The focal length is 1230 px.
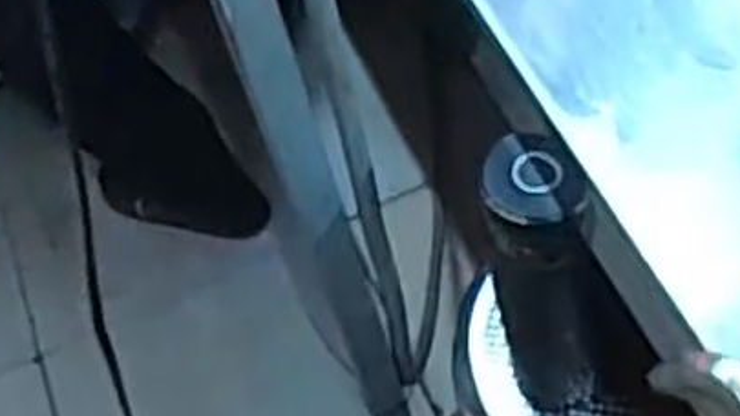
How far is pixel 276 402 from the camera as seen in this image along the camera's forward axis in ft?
4.829

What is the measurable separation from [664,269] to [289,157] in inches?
9.62

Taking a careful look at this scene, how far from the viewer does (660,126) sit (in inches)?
25.52

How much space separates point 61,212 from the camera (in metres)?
1.679

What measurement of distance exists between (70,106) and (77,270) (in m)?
0.230

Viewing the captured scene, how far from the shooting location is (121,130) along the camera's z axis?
1.624 meters

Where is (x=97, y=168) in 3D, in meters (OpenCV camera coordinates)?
(-0.346, -0.053, 1.640)

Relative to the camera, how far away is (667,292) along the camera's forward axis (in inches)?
23.24

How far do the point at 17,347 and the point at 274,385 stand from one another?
393mm

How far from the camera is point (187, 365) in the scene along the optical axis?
1538 mm

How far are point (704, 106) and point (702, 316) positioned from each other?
129 millimetres

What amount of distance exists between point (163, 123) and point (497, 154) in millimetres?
986

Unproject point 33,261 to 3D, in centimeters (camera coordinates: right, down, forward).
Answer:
(-42.6, 6.6, 165.4)

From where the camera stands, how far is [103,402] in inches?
61.69

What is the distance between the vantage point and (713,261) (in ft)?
1.962

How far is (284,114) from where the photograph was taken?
2.335 ft

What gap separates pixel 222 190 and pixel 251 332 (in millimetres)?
260

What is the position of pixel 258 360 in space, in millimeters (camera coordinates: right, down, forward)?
(-129, 180, 1507)
